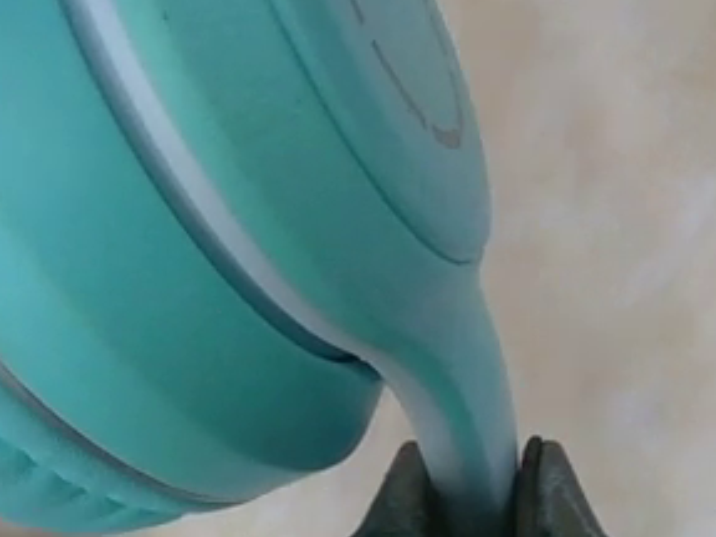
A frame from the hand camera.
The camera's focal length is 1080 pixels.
Question: What is the depth value of the point at (687, 1)?
Answer: Roughly 344 millimeters from the viewpoint.

Question: what is distance of the point at (612, 73) to the camera
Answer: Its depth is about 353 millimeters.

Question: Estimate, in the real 3D scene, the distance from the point at (697, 167) to the point at (667, 205).
Answer: I get 15 millimeters.

Question: Work out how far the point at (570, 222) is from the camera's viewpoint.
Answer: That's 355 millimeters.

Question: From this vantage point, how far off is the point at (582, 289)?
Answer: Close to 350 millimeters.

Question: So how far away from us is the point at (667, 205) in this picture?
Answer: Around 339 millimeters.

